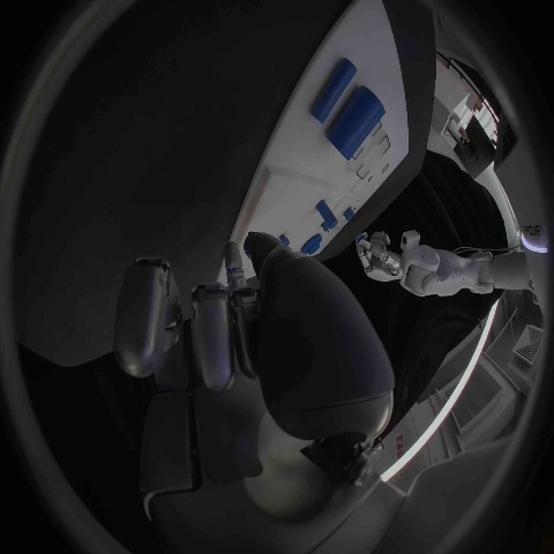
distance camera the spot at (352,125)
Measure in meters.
Close to 0.103 meters.
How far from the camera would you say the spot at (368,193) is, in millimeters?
That's 326 millimeters.
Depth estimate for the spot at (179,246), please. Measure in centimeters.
Roughly 13.9 centimeters.
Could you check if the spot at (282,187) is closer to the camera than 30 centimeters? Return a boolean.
True
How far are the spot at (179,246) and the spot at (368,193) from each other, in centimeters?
The distance is about 40.6 centimeters.
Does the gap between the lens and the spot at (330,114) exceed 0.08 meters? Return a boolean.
True
